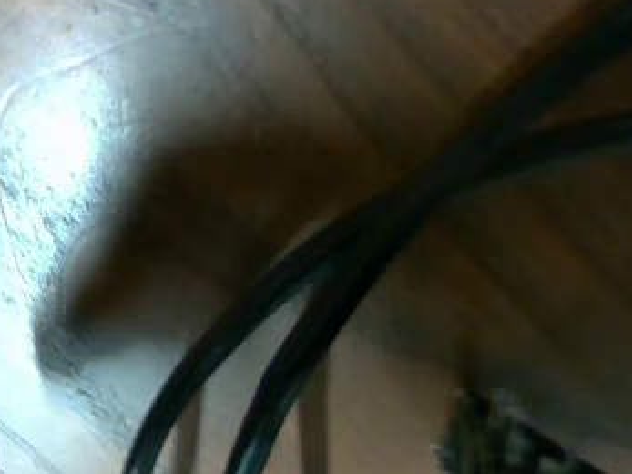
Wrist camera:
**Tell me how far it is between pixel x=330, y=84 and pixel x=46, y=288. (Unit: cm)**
Straight-line distance, pixel x=330, y=84 to pixel x=46, y=288: 5.8 cm.

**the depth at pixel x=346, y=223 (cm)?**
The estimated depth of pixel x=346, y=223 from the camera is 8.8 cm.

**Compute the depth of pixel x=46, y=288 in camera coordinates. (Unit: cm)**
The camera is separated from pixel x=46, y=288 by 9.5 cm.

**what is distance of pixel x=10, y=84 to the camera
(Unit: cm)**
The z-distance from the camera to pixel x=10, y=84 is 8.1 cm.

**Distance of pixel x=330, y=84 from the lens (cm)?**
The camera sees pixel x=330, y=84 at a depth of 8.1 cm.

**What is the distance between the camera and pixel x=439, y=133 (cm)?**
The z-distance from the camera to pixel x=439, y=133 is 8.4 cm.

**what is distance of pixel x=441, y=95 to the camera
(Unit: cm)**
Pixel x=441, y=95 sits 8.2 cm from the camera.

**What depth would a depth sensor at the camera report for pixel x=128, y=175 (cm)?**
Pixel x=128, y=175 sits 8.6 cm from the camera.

